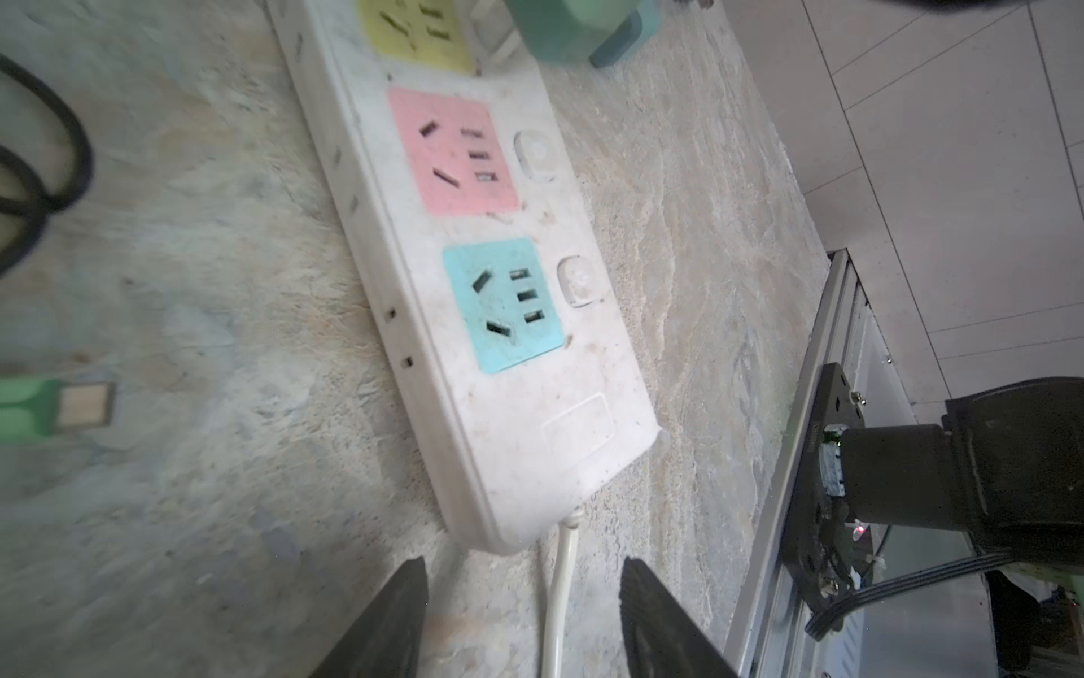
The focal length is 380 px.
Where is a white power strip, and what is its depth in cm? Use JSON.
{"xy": [472, 246], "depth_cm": 10.8}
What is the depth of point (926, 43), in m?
0.361
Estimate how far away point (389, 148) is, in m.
0.098
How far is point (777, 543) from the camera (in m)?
0.235
